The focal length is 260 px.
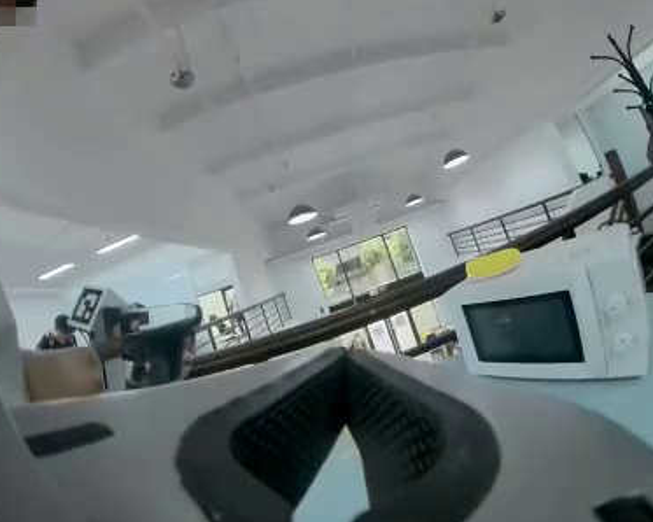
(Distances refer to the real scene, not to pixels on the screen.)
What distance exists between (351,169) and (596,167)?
5.272m

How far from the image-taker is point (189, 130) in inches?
128.30

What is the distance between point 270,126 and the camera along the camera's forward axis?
12.409ft

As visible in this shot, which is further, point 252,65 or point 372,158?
point 372,158

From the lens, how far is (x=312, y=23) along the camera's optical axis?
2.157m

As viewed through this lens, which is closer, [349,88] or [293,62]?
[293,62]

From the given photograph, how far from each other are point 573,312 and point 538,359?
15.0 centimetres

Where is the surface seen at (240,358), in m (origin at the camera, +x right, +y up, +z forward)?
(-0.305, -0.349, 0.928)

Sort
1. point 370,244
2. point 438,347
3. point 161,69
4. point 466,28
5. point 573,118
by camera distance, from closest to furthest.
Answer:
1. point 438,347
2. point 161,69
3. point 466,28
4. point 573,118
5. point 370,244

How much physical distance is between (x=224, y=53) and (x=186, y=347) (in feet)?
10.235

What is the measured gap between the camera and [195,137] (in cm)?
344.5

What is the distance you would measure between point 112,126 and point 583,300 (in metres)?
3.925

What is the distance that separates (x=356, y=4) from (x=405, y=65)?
4.698 ft

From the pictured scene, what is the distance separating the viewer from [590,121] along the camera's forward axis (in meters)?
3.226

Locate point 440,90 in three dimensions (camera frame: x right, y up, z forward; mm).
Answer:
(2066, 3083, 3912)

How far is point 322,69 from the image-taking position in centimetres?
286.8

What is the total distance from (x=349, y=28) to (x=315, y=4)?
0.586 meters

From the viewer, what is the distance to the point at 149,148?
3076 mm

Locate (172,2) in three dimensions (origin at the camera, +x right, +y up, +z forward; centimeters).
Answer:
(-136.4, 204.6, 141.4)

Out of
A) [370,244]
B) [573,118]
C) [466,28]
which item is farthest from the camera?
[370,244]

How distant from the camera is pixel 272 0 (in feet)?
5.758

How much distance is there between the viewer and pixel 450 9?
2.179m

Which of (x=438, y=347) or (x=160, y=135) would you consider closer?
(x=438, y=347)
